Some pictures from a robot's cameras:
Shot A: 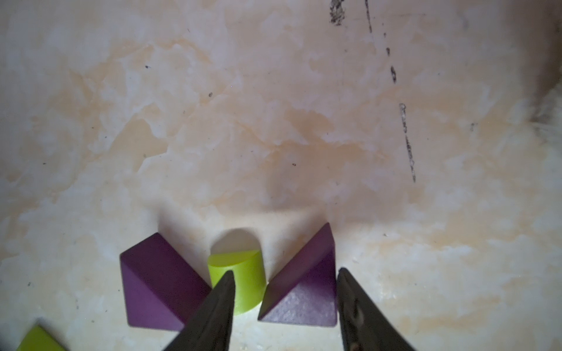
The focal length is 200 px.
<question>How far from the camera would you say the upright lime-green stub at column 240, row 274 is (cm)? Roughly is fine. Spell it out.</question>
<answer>Twelve centimetres.</answer>
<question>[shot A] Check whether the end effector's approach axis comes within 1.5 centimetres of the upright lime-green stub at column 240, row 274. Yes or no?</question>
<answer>No.</answer>
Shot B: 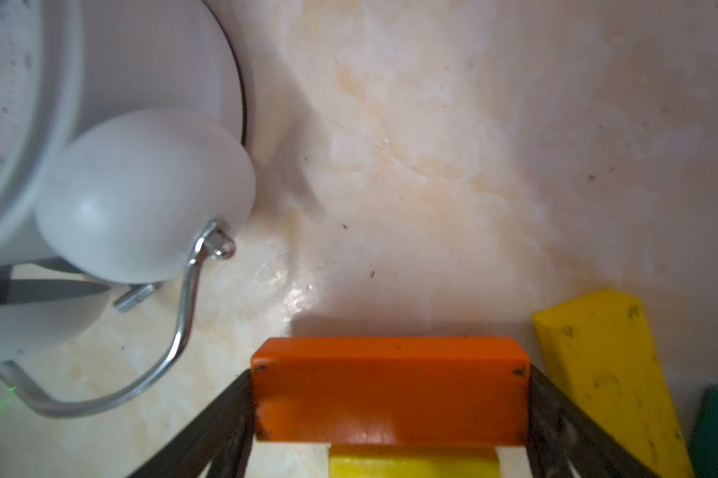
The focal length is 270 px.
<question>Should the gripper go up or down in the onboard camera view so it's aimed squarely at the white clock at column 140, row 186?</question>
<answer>Up.</answer>
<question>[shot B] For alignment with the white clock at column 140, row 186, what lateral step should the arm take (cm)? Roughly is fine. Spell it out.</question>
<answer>Left: five centimetres.</answer>
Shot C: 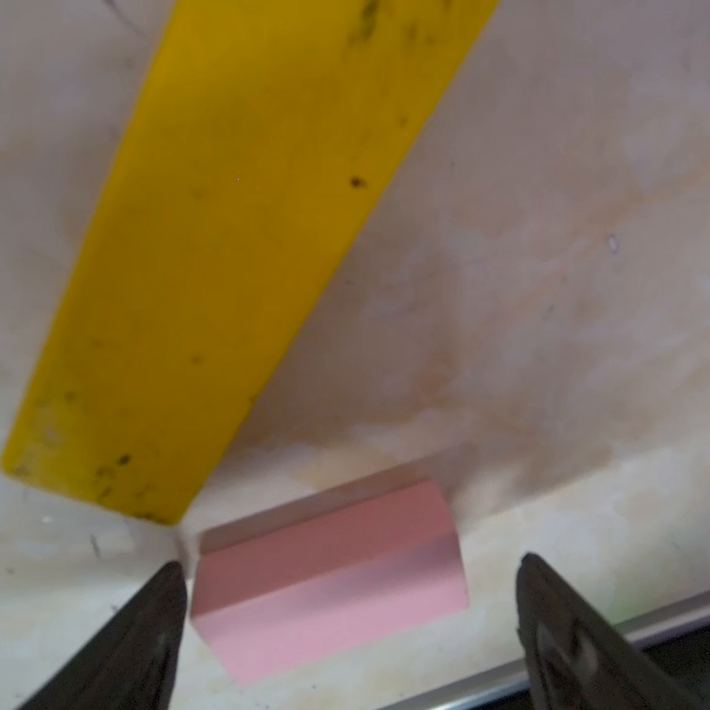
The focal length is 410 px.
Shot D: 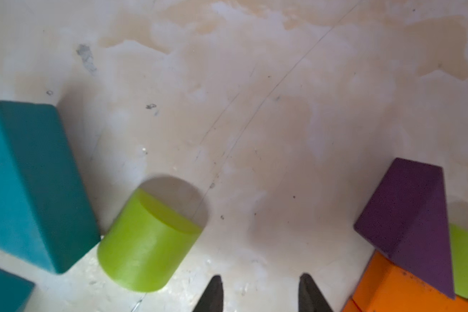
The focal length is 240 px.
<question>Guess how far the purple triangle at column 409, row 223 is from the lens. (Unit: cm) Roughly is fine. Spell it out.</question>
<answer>Ten centimetres.</answer>
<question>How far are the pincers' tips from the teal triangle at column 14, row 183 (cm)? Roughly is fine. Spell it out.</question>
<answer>Nine centimetres.</answer>
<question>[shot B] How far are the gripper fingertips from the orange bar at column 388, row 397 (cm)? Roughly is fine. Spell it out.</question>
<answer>One centimetre.</answer>
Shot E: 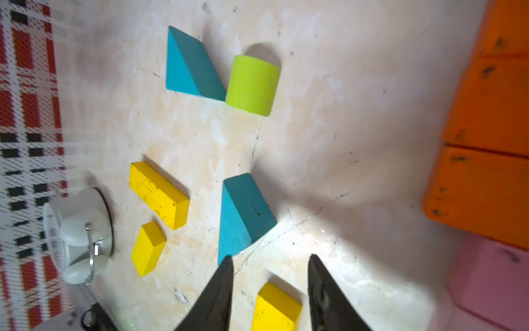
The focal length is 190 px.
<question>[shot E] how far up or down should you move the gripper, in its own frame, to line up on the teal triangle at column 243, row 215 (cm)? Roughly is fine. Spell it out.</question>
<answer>Up: one centimetre.</answer>
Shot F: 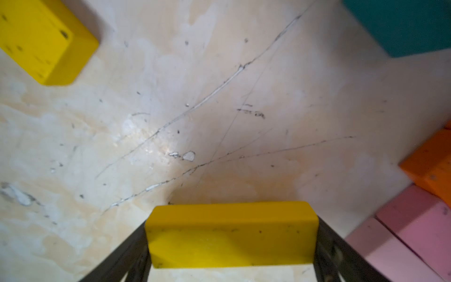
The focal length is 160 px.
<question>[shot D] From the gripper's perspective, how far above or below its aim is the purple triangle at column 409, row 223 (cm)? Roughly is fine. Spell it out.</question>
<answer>Up: two centimetres.</answer>
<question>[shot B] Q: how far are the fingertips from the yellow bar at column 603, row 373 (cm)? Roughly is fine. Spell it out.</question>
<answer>Seven centimetres.</answer>
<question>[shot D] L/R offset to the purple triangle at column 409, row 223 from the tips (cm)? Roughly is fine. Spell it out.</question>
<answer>Right: six centimetres.</answer>
